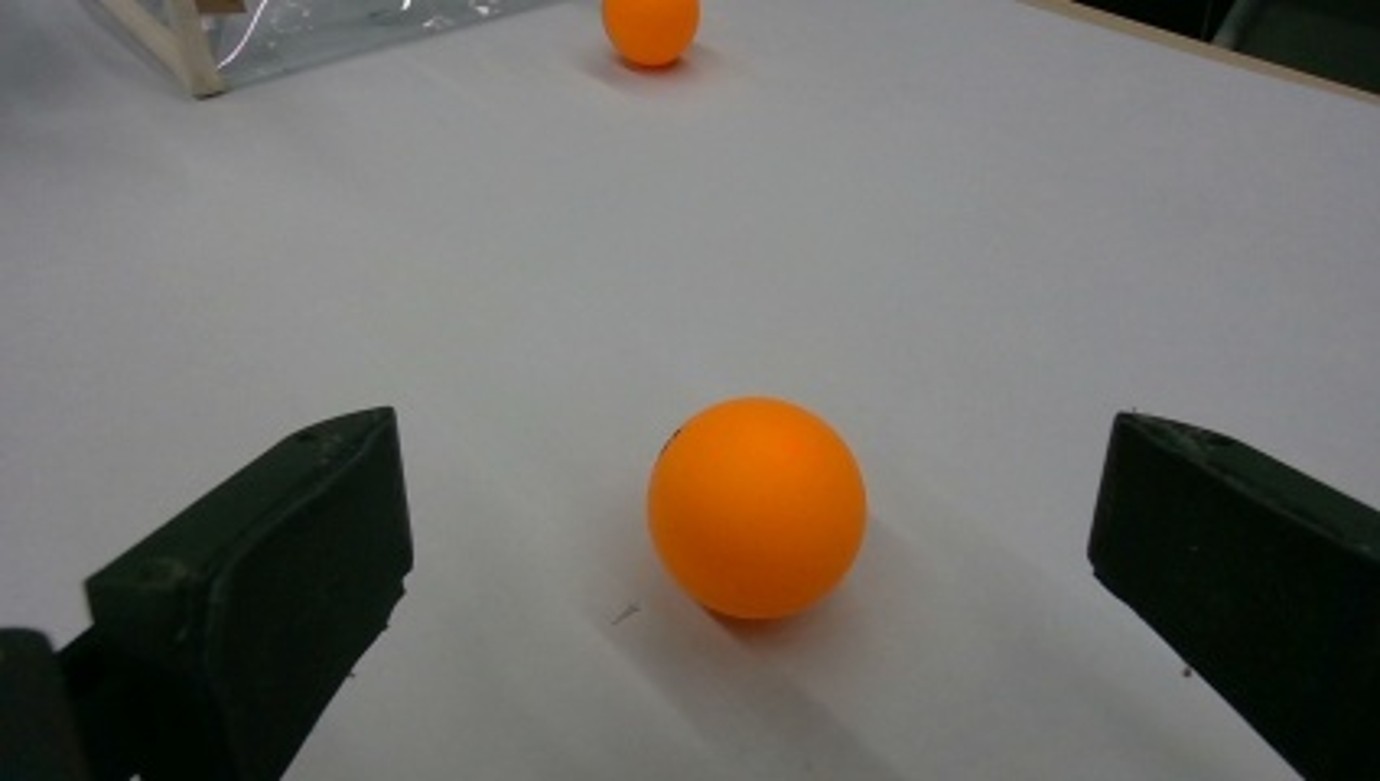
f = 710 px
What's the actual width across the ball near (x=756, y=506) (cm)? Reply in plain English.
It measures about 3.8 cm.
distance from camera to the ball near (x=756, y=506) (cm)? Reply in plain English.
Approximately 11.4 cm.
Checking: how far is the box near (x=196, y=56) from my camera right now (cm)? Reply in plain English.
It's about 25.8 cm away.
